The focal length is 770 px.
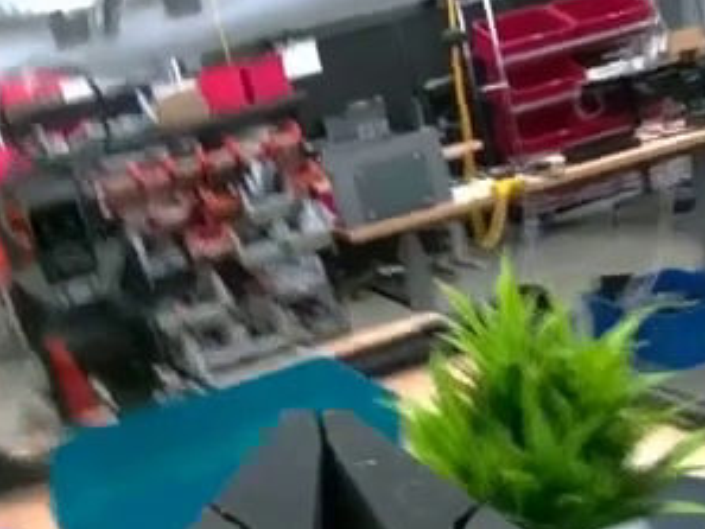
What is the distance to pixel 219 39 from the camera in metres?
4.189

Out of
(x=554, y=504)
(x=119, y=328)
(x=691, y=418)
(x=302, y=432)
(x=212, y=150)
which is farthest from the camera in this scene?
(x=212, y=150)

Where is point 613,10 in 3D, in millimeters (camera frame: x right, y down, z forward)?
(1189, -1174, 3842)

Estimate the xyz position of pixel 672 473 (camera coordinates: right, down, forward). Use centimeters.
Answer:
(13.1, 8.7, 33.4)

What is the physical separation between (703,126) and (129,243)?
8.600 ft

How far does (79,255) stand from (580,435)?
0.412 m

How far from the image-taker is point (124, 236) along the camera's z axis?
0.605 m

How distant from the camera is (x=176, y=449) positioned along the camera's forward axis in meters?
0.650

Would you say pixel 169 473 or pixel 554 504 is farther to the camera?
pixel 169 473

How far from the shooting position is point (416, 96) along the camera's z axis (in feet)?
12.561

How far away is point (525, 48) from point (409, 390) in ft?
10.919

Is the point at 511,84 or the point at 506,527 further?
the point at 511,84

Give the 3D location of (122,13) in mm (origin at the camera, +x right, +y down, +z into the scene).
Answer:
(-1253, -1363, 4104)

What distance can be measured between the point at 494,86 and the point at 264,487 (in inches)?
152.89

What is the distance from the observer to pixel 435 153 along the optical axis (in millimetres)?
2405

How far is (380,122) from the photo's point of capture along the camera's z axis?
3812mm

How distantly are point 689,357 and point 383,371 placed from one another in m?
2.162

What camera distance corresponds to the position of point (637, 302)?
2925mm

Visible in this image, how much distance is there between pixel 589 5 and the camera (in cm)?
383.7

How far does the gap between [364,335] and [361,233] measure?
1.440 metres

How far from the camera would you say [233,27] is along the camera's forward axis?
13.742 feet

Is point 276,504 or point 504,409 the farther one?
point 504,409

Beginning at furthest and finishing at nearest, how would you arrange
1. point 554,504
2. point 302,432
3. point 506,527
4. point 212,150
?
point 212,150, point 554,504, point 302,432, point 506,527
